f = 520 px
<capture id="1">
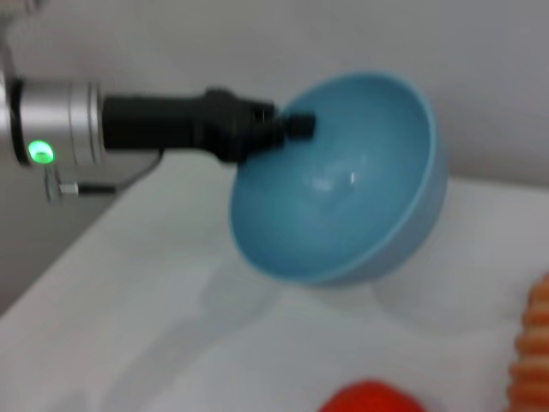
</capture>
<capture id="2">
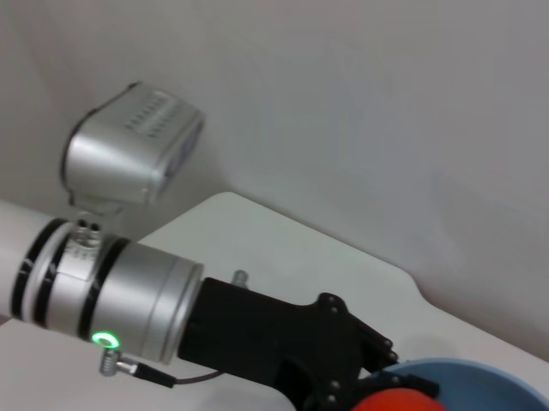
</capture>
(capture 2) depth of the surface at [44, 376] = 0.57 m.
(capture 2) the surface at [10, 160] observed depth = 1.38 m.
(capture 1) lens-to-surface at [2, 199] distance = 1.30 m.
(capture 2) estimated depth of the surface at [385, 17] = 0.41 m.
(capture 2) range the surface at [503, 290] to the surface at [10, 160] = 1.31 m.
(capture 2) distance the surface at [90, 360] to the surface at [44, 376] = 0.05 m.
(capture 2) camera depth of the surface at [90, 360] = 0.57 m.
